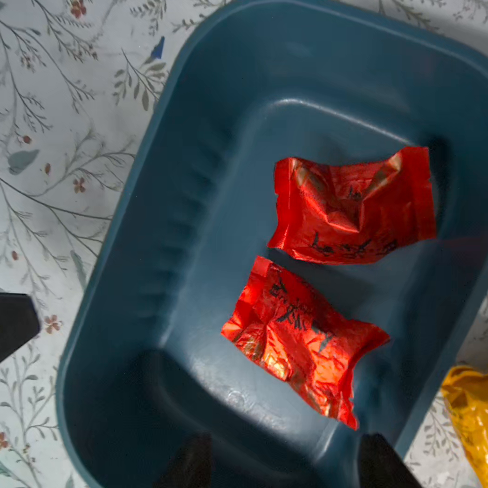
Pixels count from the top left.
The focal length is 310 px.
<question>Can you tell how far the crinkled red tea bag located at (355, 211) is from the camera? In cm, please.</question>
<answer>16.3 cm from the camera.</answer>
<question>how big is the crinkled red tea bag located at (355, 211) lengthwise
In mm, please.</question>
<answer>It comes to about 83 mm.</answer>
